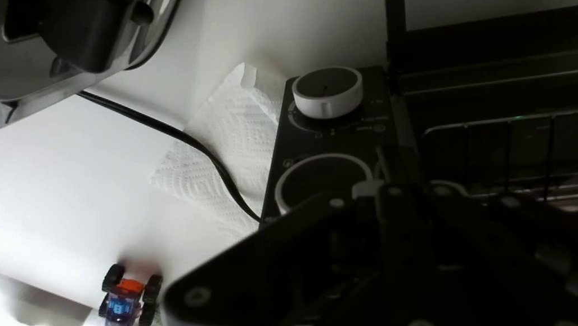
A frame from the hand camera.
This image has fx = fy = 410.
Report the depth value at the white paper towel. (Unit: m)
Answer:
0.336 meters
